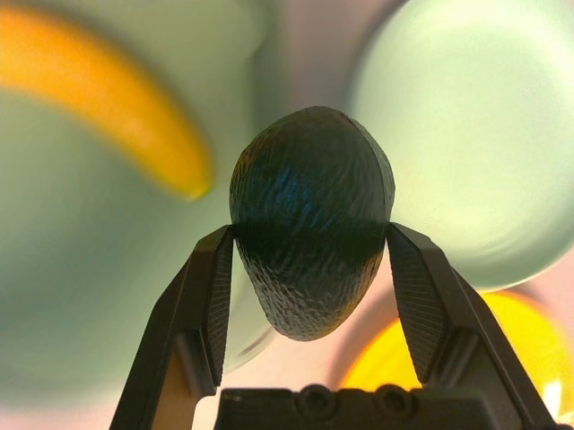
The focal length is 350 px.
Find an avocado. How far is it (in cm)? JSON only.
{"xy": [311, 219], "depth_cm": 11.3}
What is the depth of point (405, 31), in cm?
20.1
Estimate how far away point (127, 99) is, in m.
0.181
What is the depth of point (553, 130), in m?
0.225
